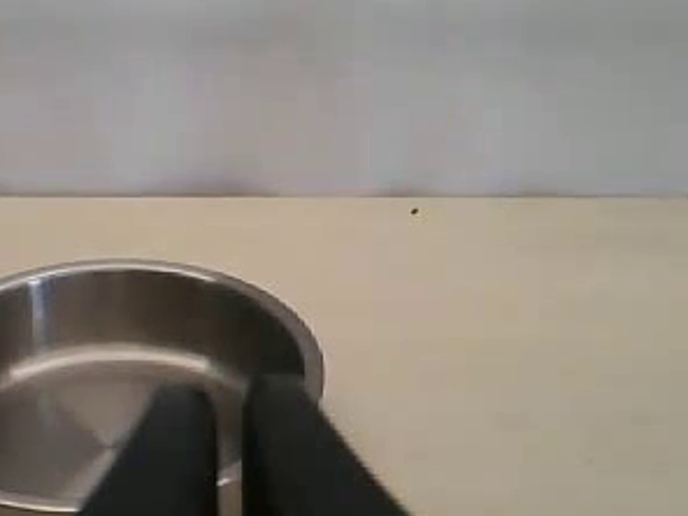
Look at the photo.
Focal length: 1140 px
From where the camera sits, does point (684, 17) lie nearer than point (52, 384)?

No.

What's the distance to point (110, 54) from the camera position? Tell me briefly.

66 centimetres or so.

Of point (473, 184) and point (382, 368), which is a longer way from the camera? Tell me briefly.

Point (473, 184), by depth.

